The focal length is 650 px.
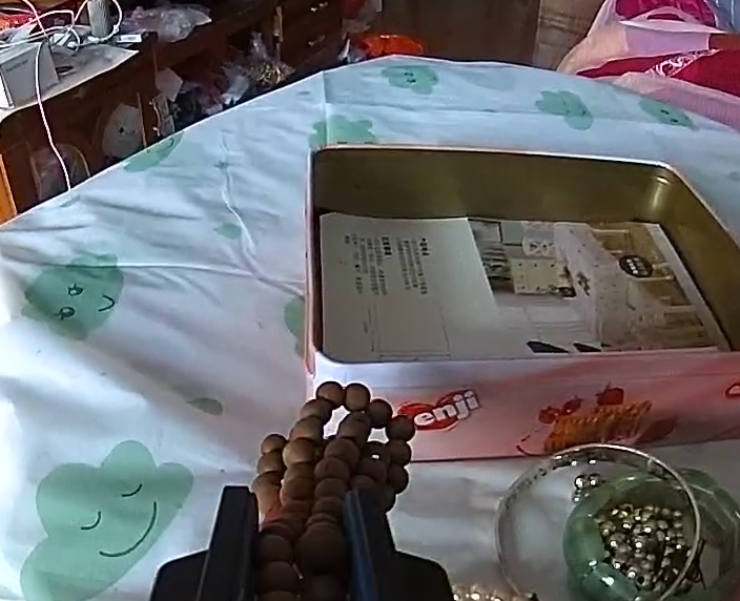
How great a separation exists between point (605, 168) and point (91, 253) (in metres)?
0.269

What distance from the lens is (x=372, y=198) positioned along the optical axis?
0.332 meters

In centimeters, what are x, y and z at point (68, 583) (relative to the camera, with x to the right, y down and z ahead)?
(-8.8, 8.4, 16.4)

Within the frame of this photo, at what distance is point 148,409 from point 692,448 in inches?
8.36

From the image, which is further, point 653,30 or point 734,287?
point 653,30

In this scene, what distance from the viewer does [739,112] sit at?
600mm

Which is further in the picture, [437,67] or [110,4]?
[110,4]

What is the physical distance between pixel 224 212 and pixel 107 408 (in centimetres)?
14.7

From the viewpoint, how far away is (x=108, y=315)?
258 millimetres

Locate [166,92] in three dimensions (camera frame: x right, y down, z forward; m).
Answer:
(-0.470, -0.498, 1.422)

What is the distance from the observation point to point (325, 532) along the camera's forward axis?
0.105 m

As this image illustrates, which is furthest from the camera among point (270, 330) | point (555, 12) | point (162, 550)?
point (555, 12)

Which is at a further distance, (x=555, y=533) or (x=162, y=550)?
(x=555, y=533)

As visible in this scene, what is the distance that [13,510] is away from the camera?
0.592ft

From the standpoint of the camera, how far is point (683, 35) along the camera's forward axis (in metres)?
0.909

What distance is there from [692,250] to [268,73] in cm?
163.3

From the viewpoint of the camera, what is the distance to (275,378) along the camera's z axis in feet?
0.824

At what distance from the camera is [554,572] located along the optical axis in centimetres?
19.3

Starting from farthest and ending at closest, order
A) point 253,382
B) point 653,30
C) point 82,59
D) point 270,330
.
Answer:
1. point 82,59
2. point 653,30
3. point 270,330
4. point 253,382

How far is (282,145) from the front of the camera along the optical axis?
39.3 cm

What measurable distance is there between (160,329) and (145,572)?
0.373 ft

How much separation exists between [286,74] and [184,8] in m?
0.511

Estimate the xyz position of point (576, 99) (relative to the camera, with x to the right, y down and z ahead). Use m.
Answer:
(0.169, -0.163, 0.488)
